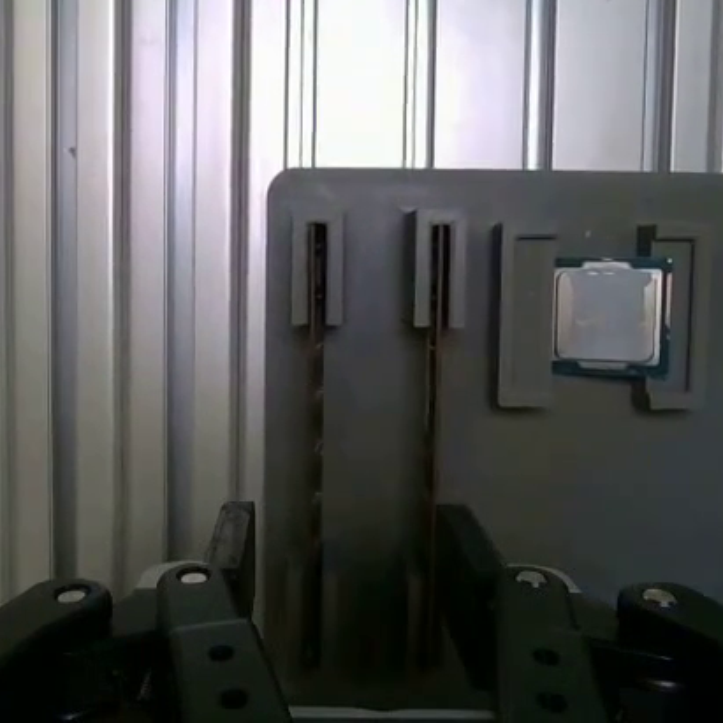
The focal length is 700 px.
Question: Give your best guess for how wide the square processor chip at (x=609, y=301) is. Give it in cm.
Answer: 3.3 centimetres

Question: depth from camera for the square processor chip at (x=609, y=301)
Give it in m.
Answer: 0.215 metres

